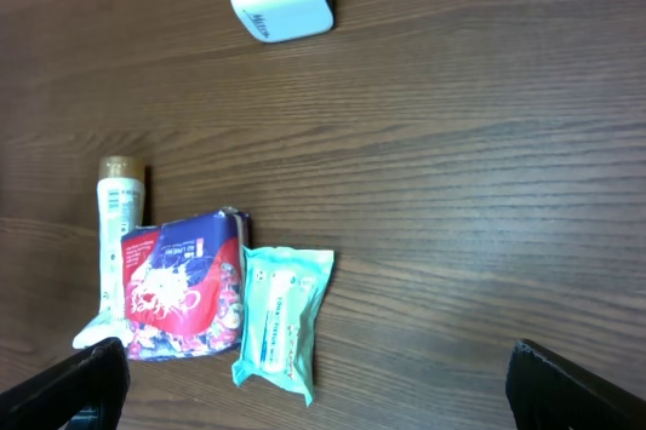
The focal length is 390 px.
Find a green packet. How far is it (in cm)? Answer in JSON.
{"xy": [287, 271], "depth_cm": 34.3}
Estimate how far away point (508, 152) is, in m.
0.304
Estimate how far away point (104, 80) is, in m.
0.514
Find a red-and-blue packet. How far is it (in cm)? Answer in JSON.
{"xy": [166, 296], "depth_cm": 34.1}
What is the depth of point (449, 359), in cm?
30.4
